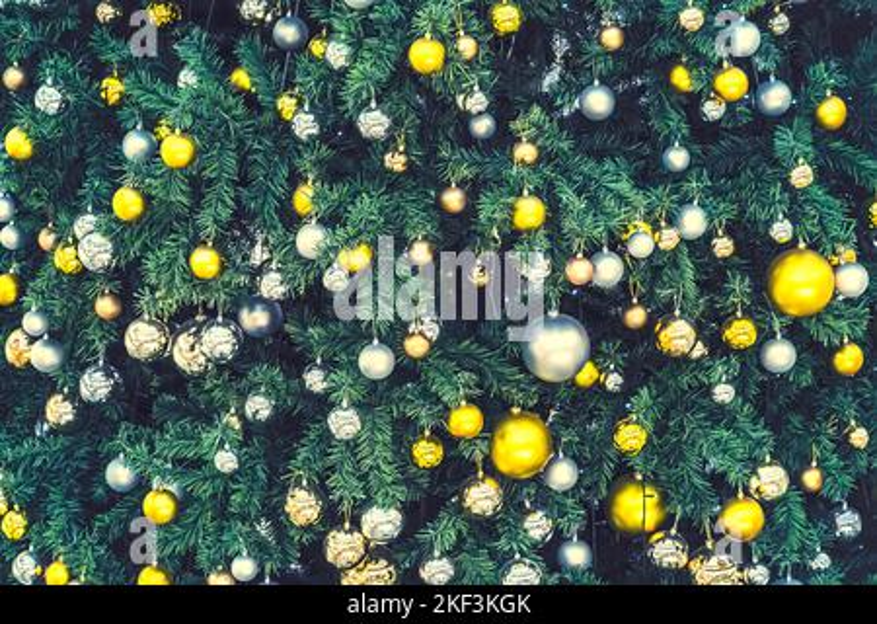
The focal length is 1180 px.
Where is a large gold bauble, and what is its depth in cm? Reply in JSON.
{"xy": [521, 445], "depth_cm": 261.9}
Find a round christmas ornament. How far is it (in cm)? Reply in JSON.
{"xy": [800, 283], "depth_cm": 261.4}
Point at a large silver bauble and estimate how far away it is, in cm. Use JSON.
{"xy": [556, 348], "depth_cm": 258.2}
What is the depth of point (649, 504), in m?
2.76
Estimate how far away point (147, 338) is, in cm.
267.1
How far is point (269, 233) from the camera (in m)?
2.72
